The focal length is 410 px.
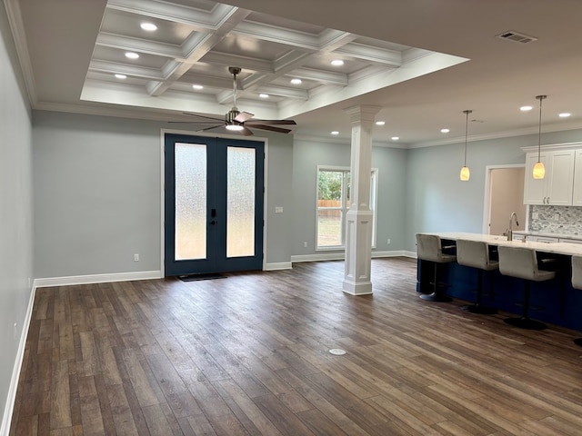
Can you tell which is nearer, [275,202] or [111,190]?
[111,190]

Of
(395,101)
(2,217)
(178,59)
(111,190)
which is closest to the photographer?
(2,217)

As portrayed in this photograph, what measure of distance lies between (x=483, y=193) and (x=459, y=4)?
6.33 metres

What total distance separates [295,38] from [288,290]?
3758 mm

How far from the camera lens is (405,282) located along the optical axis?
7211 millimetres

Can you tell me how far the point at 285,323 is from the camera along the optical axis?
4738mm

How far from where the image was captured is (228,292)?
6156mm

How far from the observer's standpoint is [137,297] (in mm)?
5750

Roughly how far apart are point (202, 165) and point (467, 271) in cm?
467

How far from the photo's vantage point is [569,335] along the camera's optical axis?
453 centimetres

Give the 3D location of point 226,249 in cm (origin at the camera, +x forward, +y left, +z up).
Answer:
(768, 119, -58)

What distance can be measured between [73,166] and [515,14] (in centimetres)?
604

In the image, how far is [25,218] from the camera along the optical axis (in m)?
4.36

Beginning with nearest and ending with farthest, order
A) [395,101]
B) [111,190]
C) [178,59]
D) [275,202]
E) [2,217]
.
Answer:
[2,217], [178,59], [395,101], [111,190], [275,202]

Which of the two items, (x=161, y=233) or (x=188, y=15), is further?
(x=161, y=233)

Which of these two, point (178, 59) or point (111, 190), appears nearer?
point (178, 59)

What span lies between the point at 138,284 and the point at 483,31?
571cm

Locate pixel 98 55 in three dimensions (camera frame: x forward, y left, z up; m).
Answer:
(4.81, 2.24, 1.89)

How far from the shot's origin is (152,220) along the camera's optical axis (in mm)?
6965

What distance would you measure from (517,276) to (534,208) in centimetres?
331

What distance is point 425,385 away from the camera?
3.27m

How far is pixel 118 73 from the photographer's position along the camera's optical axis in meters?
5.16

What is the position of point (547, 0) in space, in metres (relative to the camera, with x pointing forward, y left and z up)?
(2.55, -1.58, 1.34)
